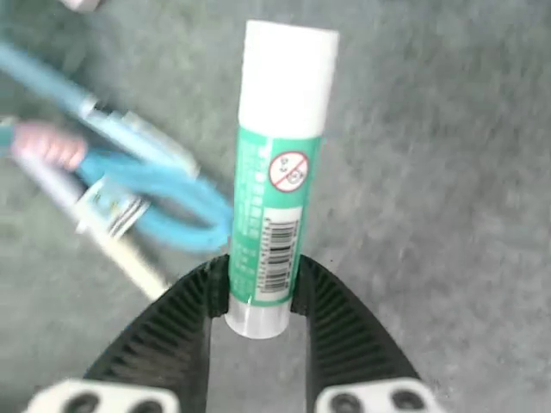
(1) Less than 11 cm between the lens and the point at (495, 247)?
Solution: No.
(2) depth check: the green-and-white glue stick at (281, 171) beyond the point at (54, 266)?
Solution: No.
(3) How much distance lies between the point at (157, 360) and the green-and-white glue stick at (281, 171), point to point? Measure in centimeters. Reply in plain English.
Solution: I'd say 5.1 cm.
